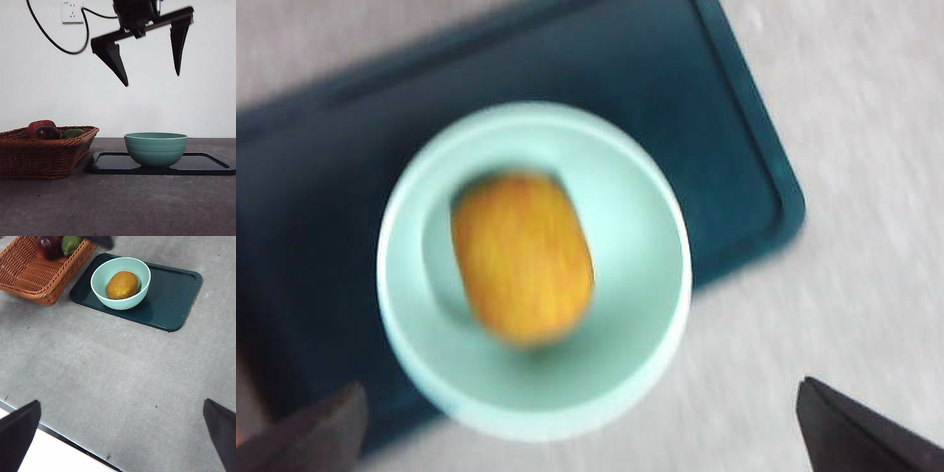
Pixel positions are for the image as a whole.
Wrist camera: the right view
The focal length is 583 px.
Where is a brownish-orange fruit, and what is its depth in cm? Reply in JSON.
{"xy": [520, 256], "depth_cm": 23.9}
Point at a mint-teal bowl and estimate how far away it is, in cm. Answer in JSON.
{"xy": [550, 402], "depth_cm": 23.9}
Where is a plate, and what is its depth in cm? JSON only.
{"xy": [678, 101], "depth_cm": 29.8}
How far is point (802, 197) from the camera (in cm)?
30.1
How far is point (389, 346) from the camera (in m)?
0.27
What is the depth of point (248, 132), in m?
0.27
